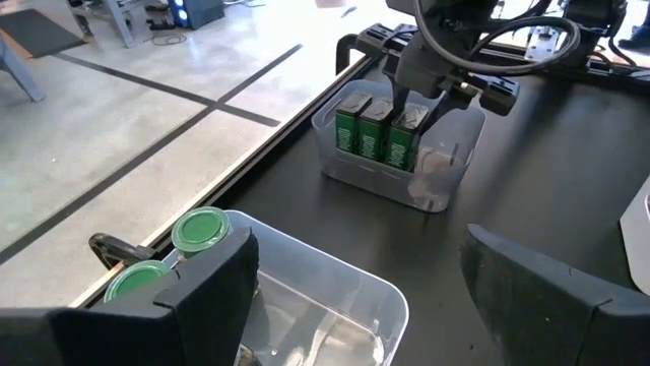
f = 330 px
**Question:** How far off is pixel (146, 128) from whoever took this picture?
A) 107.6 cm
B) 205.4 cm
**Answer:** B

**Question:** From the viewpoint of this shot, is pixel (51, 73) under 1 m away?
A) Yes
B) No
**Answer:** B

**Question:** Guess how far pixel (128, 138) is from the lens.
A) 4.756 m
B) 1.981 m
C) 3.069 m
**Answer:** B

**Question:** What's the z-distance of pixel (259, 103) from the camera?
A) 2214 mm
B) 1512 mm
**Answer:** A

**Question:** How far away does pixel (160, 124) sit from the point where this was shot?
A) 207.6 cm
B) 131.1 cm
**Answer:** A

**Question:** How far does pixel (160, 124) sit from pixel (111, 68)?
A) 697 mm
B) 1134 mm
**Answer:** B

